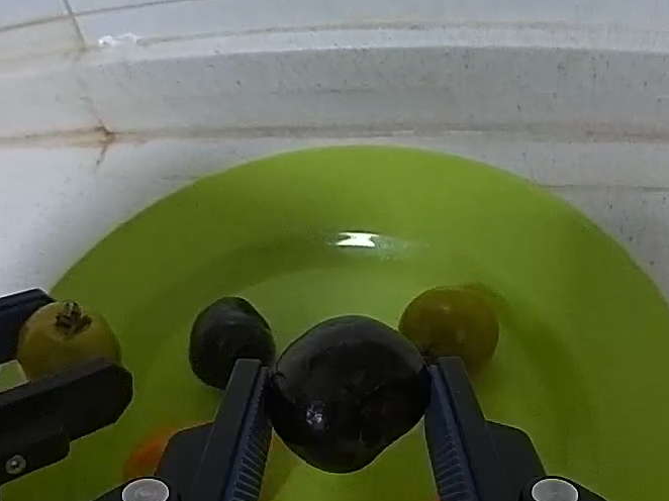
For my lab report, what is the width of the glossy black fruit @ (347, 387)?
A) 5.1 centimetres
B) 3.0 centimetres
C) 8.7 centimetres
B
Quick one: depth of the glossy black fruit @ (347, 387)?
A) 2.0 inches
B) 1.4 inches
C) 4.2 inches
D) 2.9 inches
C
